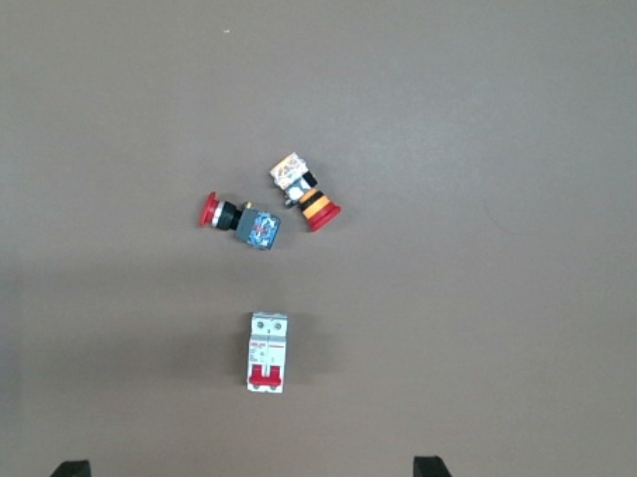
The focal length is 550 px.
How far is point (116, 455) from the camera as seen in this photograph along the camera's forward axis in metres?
0.584

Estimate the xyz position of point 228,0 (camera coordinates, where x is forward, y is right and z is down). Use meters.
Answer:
(0.555, -0.091, -0.239)

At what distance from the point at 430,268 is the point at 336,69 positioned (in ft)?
0.750

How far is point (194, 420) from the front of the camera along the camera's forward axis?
58.6 centimetres

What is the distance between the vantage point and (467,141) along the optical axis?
58.0cm

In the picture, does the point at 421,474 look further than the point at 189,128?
No

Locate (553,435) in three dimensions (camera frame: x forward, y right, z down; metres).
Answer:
(0.611, 0.263, 0.221)

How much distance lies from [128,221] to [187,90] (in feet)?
0.488

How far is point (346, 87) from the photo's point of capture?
0.568m

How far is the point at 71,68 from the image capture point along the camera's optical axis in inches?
21.67

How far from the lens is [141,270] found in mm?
570

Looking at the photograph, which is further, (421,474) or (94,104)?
(94,104)

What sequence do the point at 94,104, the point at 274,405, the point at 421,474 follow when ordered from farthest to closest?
the point at 274,405, the point at 94,104, the point at 421,474

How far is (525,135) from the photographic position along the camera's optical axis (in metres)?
0.583

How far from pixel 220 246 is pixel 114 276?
0.386ft

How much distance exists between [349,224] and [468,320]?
0.167 meters

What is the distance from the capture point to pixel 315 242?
579 millimetres

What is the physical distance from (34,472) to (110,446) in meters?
0.093

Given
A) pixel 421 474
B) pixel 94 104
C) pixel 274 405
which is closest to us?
pixel 421 474

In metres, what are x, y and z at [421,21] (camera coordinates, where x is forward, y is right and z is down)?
(0.568, 0.103, -0.218)

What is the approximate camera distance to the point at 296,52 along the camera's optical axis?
1.847 ft

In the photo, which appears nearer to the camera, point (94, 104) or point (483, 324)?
point (94, 104)

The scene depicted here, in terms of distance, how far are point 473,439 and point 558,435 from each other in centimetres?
9.7
